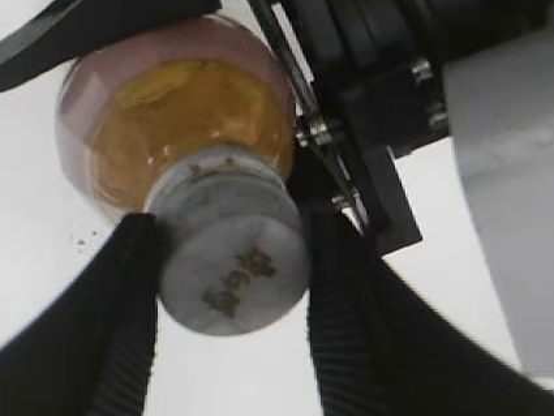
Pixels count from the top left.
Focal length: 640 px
tool-frame planar fingertip move to the white cap at x=233, y=262: left: 0.1 centimeters, up: 0.4 centimeters
